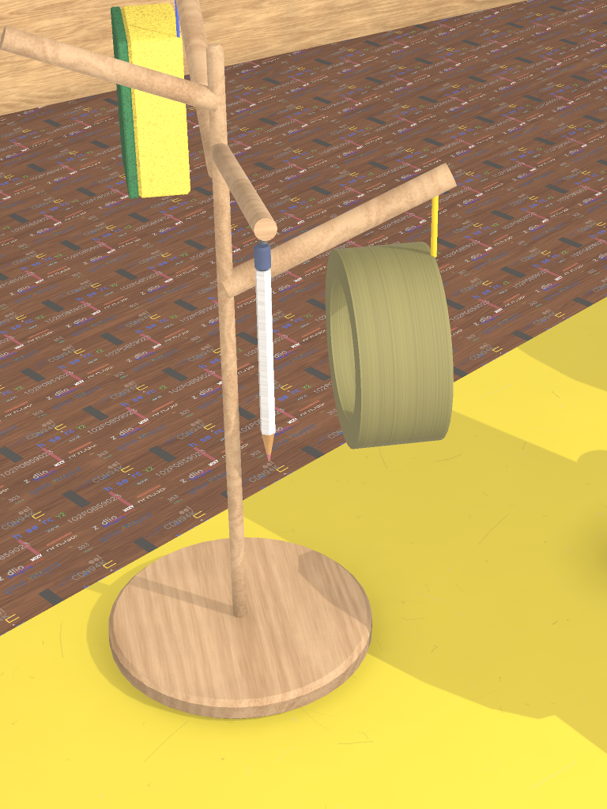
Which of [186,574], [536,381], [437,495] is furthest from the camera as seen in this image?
[536,381]

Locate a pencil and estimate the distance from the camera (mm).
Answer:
(265,344), 726 mm

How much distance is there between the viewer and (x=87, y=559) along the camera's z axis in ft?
7.87

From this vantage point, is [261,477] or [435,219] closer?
[435,219]

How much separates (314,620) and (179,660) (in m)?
0.08

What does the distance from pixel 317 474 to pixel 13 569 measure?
133.1cm

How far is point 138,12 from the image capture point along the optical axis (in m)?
1.02

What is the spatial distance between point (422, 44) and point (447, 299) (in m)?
1.27

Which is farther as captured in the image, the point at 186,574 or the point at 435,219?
the point at 186,574

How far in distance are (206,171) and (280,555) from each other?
99.86 inches

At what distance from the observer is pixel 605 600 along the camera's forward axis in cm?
101.7

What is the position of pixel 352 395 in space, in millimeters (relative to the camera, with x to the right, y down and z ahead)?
(27, -5, 940)

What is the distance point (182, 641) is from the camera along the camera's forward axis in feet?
3.18

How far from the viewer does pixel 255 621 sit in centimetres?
98.3

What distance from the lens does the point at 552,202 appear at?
335.2cm

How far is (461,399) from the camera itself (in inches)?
47.60

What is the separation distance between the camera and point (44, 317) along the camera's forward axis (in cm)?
299.3

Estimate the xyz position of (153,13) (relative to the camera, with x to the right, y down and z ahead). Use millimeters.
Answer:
(-90, -234, 1018)
